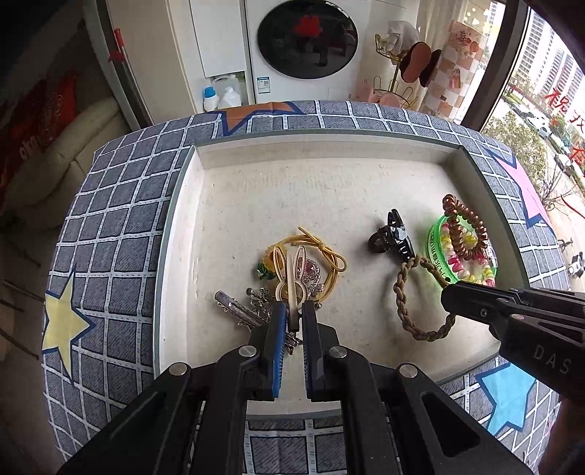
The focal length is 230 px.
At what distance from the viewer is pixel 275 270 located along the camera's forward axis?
0.488 feet

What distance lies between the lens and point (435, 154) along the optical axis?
203mm

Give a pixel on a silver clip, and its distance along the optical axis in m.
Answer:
(234, 307), 0.138 m

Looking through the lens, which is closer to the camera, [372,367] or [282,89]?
[372,367]

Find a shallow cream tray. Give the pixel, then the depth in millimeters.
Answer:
(292,153), 202 millimeters

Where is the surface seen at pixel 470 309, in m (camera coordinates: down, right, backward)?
(0.035, 0.103, -0.100)

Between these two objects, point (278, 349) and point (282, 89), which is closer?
point (278, 349)

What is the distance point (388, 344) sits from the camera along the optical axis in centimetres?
13.6

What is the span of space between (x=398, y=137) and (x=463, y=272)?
0.470 ft

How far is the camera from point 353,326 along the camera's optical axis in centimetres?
14.2

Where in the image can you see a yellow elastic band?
(329, 252)

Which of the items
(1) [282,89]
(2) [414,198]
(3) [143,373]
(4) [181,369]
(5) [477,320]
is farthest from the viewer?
(1) [282,89]

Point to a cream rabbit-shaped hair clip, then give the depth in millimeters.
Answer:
(290, 274), 143 millimeters

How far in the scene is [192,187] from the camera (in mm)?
181

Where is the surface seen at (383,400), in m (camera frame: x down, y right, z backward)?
(0.055, 0.032, -0.064)

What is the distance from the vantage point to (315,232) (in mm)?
173

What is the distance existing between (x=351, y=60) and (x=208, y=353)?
133.3 cm

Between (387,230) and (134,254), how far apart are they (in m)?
0.216

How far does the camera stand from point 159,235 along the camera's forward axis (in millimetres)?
177

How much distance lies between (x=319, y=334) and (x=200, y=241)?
4.92 inches

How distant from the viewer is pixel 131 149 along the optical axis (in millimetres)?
235
